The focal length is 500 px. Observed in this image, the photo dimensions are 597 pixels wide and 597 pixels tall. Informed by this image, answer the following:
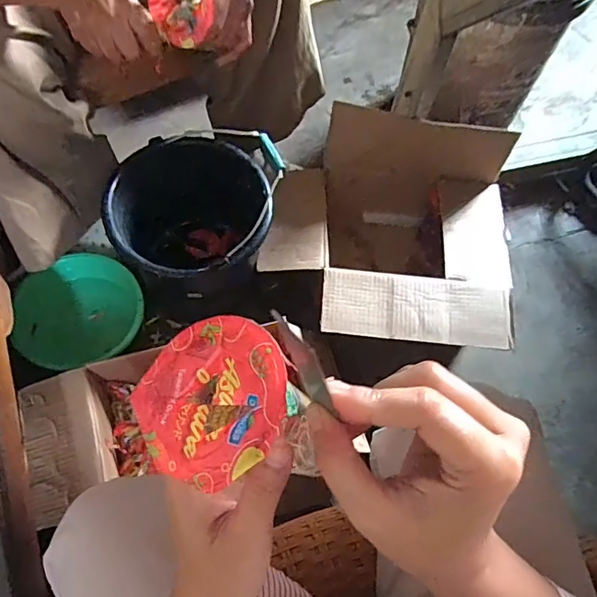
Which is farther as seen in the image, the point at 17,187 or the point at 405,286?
the point at 405,286

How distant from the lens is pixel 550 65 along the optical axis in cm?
139.6

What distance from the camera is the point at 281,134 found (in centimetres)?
97.6

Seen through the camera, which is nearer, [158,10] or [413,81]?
[158,10]

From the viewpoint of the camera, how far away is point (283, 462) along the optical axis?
0.201 m

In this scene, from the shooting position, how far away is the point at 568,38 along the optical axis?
148.0cm

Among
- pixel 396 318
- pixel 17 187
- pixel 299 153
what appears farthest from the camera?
pixel 299 153

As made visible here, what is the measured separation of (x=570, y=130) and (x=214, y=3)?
103.3 centimetres

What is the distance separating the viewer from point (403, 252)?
1.039 m

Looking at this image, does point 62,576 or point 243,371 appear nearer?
point 243,371

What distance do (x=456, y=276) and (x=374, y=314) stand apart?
6.47 inches

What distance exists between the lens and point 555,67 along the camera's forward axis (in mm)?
1375

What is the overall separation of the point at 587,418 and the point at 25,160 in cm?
104.2

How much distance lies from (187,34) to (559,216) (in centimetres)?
87.1

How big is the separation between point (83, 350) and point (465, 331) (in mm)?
686

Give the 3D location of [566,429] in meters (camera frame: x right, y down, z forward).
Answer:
(0.500, 0.256, 0.913)

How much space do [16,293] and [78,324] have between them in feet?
0.377

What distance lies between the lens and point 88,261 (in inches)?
36.29

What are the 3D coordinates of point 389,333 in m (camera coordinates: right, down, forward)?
(0.151, 0.070, 0.836)

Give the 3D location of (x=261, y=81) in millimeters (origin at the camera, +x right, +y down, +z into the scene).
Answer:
(-61, -333, 889)

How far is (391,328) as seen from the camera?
84.1cm

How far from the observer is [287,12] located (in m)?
0.828

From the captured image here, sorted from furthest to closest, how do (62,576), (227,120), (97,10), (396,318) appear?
(227,120) > (396,318) > (97,10) > (62,576)
